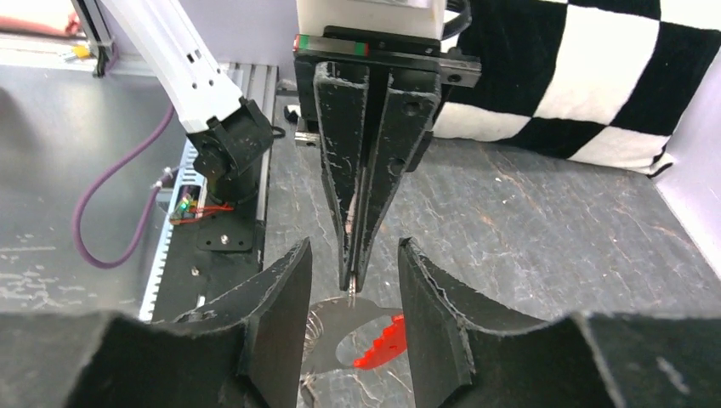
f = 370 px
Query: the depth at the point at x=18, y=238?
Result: Roughly 438 millimetres
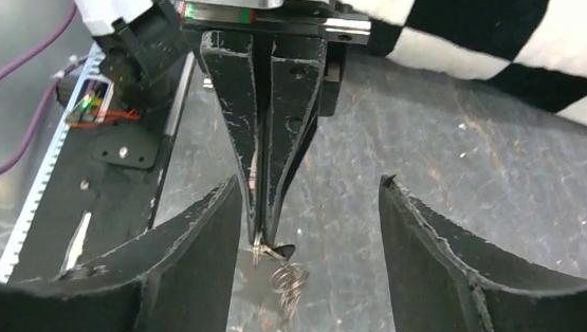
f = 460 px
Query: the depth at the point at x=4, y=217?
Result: Roughly 480 millimetres
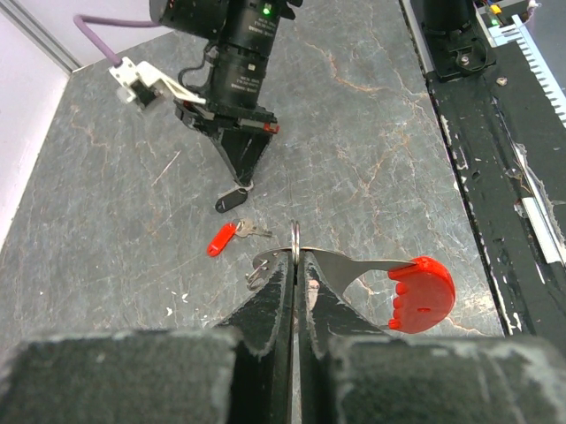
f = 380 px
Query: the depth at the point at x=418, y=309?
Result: Roughly 173 millimetres
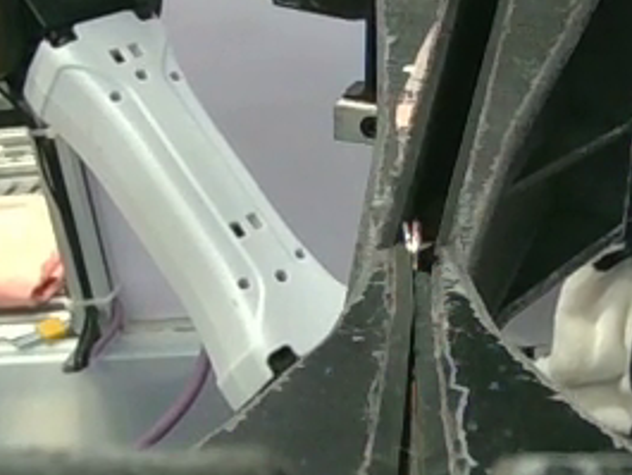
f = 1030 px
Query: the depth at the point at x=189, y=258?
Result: Roughly 485 millimetres
